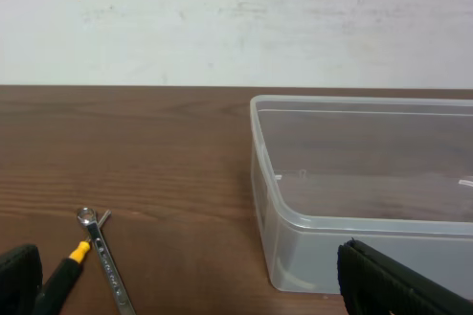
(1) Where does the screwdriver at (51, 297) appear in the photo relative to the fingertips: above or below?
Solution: below
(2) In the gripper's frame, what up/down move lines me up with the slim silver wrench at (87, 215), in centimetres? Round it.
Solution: down by 14 centimetres
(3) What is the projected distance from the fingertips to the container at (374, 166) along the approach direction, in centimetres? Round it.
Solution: approximately 26 centimetres
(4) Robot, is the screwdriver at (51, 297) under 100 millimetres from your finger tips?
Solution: nope
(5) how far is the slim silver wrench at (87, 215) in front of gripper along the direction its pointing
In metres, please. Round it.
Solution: approximately 0.20 metres
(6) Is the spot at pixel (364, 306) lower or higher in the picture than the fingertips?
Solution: lower
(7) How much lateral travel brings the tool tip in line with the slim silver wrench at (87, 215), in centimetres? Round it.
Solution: left by 11 centimetres
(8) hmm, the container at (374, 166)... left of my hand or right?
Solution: right
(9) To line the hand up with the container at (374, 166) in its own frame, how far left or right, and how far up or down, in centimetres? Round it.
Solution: right by 22 centimetres / down by 12 centimetres
